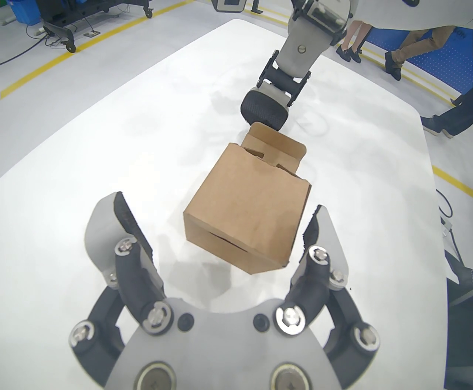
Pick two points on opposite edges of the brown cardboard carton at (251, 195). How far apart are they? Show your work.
Actual size ≈ 7.9 cm
Edges: (209, 173), (299, 221)
Size in pixels = √((299 - 209)² + (221 - 173)²) = 102 px
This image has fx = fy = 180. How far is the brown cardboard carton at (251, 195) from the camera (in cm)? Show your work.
Distance = focal length × actual size / size in pixels = 180 × 7.9 / 102 = 13.9 cm
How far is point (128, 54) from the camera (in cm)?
139.4
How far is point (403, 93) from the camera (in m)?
1.77
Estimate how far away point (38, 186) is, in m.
0.19
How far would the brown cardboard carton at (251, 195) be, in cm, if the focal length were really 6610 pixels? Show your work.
Distance = focal length × actual size / size in pixels = 6610 × 7.9 / 102 = 512.0 cm
